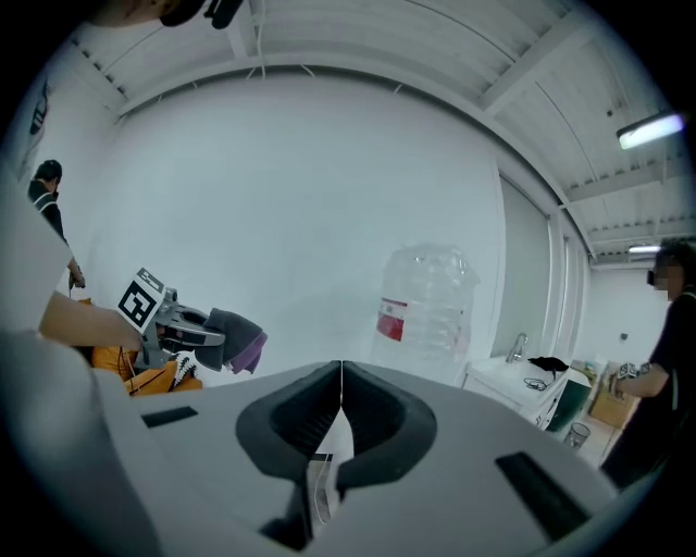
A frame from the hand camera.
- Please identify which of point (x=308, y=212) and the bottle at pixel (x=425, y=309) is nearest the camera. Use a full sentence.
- Of point (x=308, y=212) and the bottle at pixel (x=425, y=309), the one in front from the camera's view is the bottle at pixel (x=425, y=309).
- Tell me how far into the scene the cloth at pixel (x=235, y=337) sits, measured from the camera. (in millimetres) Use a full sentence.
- The cloth at pixel (x=235, y=337) sits 252 millimetres from the camera.
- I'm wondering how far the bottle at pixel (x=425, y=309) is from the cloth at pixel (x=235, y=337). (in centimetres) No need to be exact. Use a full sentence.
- The direct distance between the cloth at pixel (x=235, y=337) and the bottle at pixel (x=425, y=309) works out to 41 centimetres.
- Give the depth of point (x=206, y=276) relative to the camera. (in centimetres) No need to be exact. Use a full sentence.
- In camera coordinates, point (x=206, y=276) has a depth of 64 centimetres.
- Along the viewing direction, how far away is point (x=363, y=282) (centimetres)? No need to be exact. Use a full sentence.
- The camera sees point (x=363, y=282) at a depth of 74 centimetres.
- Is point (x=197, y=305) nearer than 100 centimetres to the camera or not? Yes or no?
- yes
